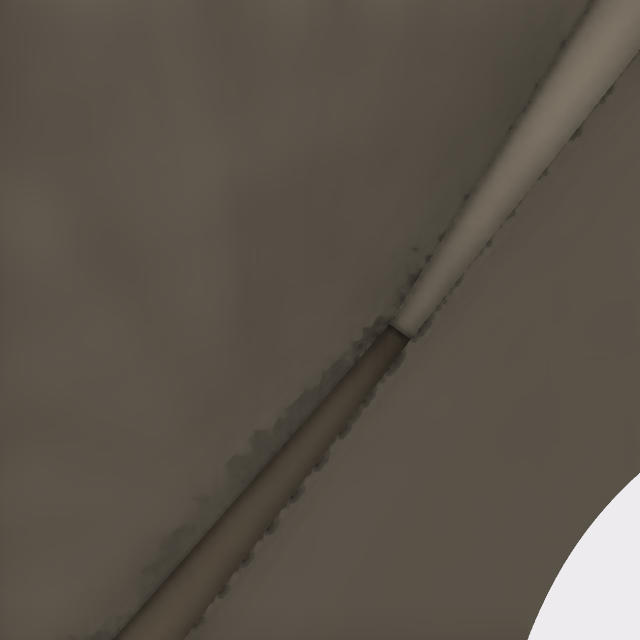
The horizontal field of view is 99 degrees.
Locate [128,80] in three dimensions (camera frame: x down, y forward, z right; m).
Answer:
(-0.058, 0.066, -0.047)

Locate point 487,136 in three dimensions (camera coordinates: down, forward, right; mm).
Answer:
(-283, 418, 259)

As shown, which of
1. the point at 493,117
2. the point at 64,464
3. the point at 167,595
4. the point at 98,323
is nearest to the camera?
the point at 98,323

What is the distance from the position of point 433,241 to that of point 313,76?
2.016ft

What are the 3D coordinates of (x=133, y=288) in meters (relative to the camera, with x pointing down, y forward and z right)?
(-0.012, 0.101, -0.070)

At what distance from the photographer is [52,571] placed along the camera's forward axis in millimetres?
180

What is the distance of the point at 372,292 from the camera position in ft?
1.471

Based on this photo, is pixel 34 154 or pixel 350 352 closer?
pixel 34 154

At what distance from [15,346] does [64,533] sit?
0.159 m

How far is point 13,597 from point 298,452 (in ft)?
2.063

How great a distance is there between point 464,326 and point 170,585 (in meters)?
0.801

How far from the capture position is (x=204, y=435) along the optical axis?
0.807 ft

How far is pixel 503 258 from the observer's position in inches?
4.66

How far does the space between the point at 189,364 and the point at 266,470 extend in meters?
0.663

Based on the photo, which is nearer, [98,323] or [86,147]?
[86,147]

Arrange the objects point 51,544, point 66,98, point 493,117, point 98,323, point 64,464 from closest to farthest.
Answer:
1. point 66,98
2. point 98,323
3. point 64,464
4. point 51,544
5. point 493,117

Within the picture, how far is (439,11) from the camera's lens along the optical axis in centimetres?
14.4

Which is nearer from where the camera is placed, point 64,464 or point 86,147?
point 86,147

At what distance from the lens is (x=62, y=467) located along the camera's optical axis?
0.422ft

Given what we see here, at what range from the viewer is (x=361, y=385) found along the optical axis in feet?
2.950

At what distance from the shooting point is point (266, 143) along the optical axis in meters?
0.108

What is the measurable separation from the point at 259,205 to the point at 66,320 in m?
0.085

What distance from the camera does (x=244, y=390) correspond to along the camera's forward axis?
0.257 meters
